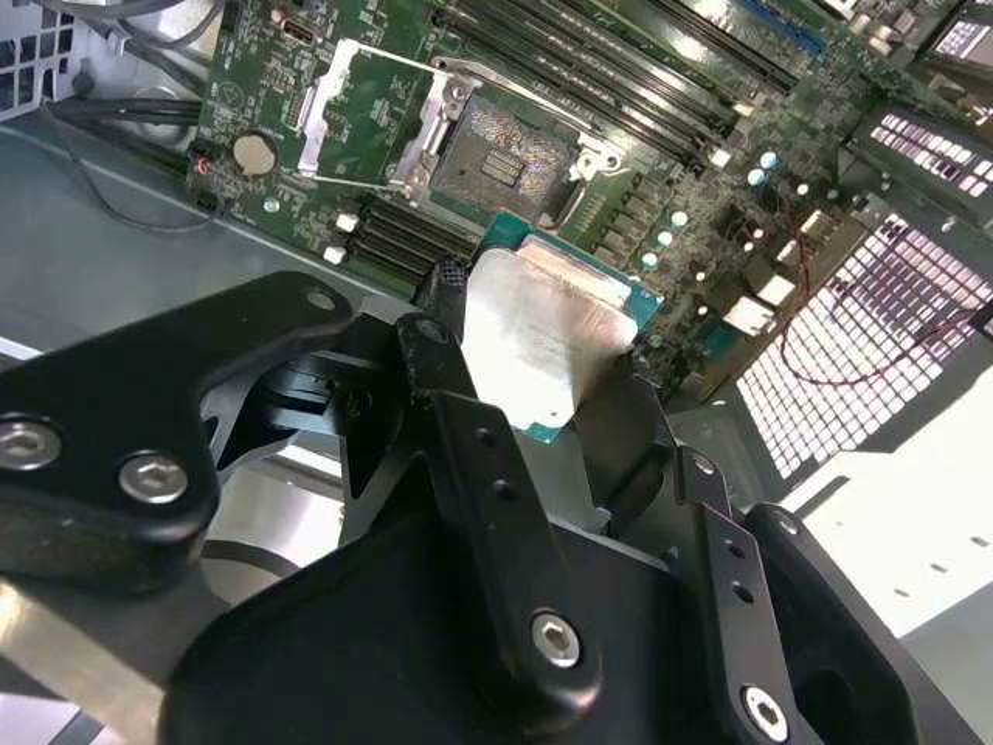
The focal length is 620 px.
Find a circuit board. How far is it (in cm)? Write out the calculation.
Pixel: (667, 135)
Edge pixels: (217, 196), (847, 196)
Size in the image = 847 - 217 = 630 px
Physical size ≈ 32.3 cm
Distance = focal length × physical size / size in the image = 620 × 32.3 / 630 = 31.8 cm
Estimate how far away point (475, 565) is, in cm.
6.8
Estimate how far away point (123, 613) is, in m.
0.06
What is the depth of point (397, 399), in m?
0.10
